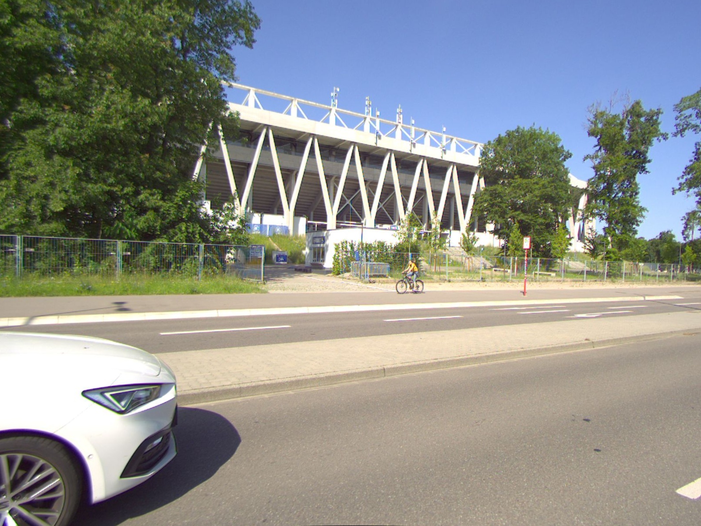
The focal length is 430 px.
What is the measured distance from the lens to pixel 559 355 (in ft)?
23.7

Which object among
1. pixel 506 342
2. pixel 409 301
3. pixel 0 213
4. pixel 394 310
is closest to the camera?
pixel 506 342

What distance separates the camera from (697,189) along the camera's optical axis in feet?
156

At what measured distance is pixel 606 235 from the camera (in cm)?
5004

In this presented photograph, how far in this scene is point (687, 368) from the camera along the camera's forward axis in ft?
21.3

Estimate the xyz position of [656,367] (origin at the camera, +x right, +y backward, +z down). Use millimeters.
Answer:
(4667, -6477, 1532)

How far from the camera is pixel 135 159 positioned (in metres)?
21.7

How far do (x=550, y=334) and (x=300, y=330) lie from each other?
17.3ft

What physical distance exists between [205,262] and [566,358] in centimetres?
1936

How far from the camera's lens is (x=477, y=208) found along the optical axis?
178 ft

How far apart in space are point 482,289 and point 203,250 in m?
15.3

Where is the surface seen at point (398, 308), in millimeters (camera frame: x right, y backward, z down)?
(1675, -15126, 1555)

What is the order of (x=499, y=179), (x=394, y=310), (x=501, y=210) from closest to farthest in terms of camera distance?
(x=394, y=310), (x=501, y=210), (x=499, y=179)

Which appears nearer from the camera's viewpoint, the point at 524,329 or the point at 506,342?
the point at 506,342

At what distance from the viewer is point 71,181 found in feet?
60.3

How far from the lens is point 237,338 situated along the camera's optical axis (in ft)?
28.1

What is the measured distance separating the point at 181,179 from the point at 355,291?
11435mm

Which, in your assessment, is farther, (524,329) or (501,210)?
(501,210)

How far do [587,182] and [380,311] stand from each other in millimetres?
45394

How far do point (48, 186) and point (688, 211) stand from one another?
5988cm

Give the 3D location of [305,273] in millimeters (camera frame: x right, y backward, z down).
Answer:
(-3344, -31892, 781)

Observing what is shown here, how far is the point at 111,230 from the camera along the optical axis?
20.5 meters

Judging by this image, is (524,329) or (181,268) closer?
(524,329)
